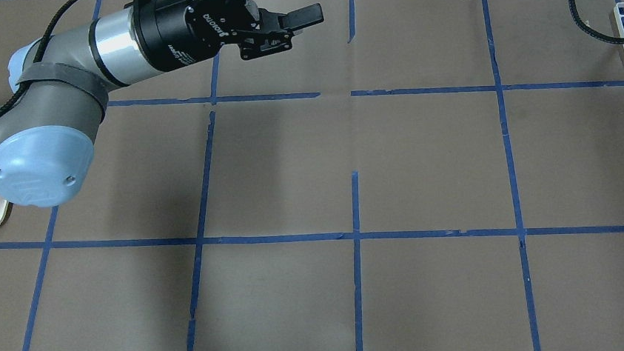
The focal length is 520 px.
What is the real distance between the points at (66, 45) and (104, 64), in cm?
4.4
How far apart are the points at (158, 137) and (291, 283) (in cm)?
33.1
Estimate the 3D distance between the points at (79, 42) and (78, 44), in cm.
0.2
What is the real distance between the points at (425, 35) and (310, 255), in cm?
42.9
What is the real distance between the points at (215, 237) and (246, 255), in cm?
5.8
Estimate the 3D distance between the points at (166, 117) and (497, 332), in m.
0.620
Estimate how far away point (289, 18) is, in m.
0.561
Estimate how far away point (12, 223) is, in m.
0.825
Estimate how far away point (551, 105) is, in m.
0.857
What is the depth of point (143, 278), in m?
0.774
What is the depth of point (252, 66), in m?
0.915
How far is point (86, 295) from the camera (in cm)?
77.1
